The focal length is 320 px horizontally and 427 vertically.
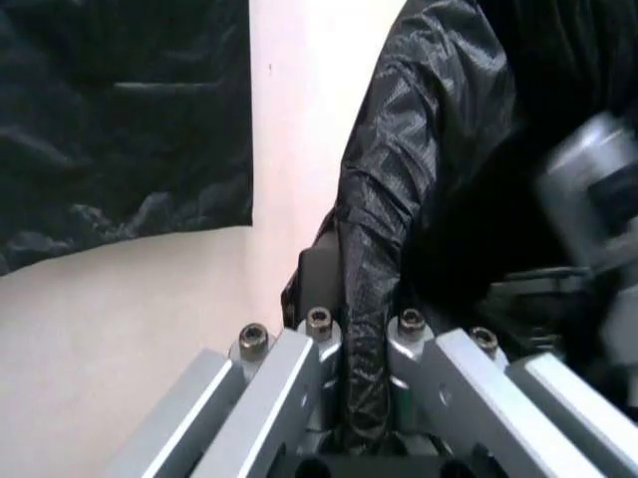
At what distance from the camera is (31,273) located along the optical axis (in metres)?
0.326

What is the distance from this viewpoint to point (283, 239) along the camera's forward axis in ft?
1.662

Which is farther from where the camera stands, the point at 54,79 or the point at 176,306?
the point at 176,306

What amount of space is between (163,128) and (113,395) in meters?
0.259

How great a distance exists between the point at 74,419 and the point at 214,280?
0.200 metres

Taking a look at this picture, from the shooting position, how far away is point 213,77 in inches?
13.71

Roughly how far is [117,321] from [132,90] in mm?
202

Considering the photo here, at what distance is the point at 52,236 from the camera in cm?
32.3

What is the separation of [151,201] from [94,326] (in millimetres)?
128

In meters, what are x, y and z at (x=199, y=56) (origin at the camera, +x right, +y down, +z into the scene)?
(-0.122, -0.146, 0.339)

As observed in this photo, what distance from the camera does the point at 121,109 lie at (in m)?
0.325

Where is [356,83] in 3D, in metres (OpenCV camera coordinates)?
(0.065, -0.192, 0.523)

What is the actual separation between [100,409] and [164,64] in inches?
12.57

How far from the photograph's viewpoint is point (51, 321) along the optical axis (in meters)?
0.345

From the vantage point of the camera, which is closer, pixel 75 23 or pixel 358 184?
pixel 358 184

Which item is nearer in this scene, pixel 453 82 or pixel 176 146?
pixel 453 82

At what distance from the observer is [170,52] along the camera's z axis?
32.7 centimetres

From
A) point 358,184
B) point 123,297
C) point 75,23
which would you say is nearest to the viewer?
point 358,184

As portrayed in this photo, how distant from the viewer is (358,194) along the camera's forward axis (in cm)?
11.3

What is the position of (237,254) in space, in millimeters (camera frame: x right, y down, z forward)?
(-112, 14, 463)

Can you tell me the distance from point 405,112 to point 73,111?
0.330 meters

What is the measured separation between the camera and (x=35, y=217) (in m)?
0.310

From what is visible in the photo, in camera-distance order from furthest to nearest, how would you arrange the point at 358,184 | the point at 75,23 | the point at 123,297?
the point at 123,297 > the point at 75,23 > the point at 358,184
